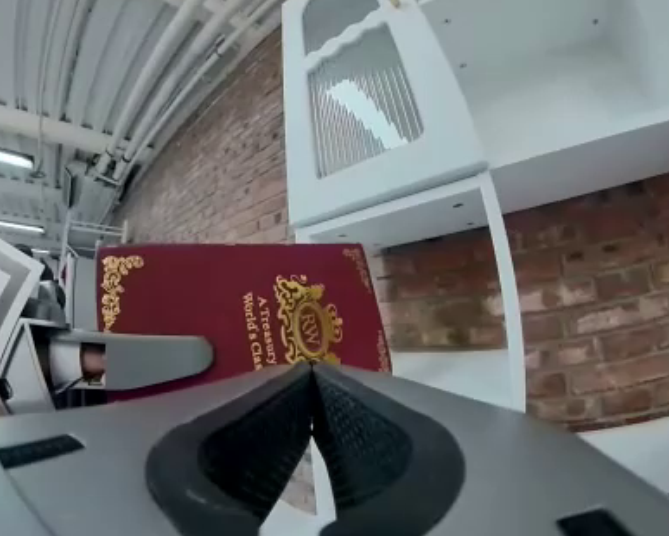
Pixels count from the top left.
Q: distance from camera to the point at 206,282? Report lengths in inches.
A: 7.2 inches.
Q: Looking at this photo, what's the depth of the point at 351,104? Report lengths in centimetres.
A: 36.7 centimetres.
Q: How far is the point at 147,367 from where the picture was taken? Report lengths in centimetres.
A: 13.2 centimetres.
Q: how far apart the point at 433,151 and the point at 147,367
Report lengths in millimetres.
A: 341 millimetres.
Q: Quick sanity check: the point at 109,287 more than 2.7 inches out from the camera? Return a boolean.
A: True
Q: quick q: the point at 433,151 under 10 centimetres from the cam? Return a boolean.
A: False
